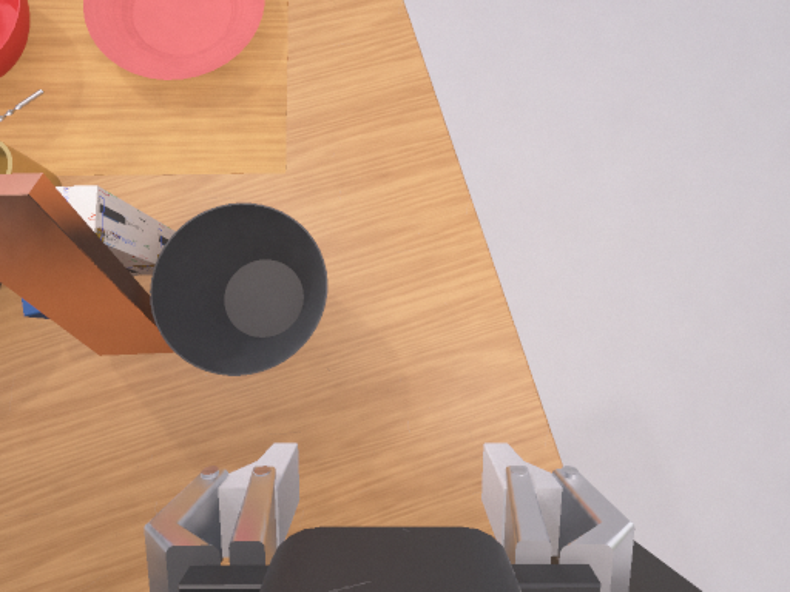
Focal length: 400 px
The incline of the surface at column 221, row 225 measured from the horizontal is 67 degrees.
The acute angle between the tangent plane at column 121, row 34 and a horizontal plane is 22 degrees.
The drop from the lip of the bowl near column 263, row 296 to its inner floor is 54 mm.
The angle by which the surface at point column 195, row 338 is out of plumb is 24 degrees.
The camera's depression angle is 82 degrees.
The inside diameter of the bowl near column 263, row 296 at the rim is 112 mm.
